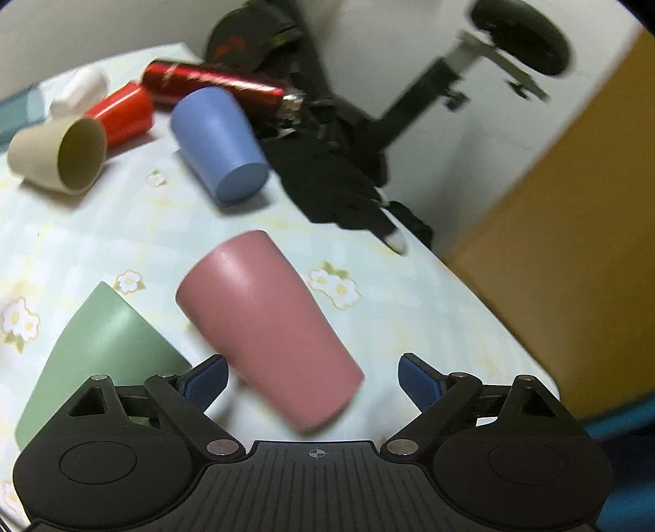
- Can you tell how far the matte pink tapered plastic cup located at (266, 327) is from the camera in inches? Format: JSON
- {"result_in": 5.7}
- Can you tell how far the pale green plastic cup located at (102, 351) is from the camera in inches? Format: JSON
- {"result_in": 4.3}
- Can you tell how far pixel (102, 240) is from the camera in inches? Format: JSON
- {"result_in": 7.9}
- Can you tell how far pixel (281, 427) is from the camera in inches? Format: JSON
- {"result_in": 7.1}
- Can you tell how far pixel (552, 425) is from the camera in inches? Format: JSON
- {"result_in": 2.1}
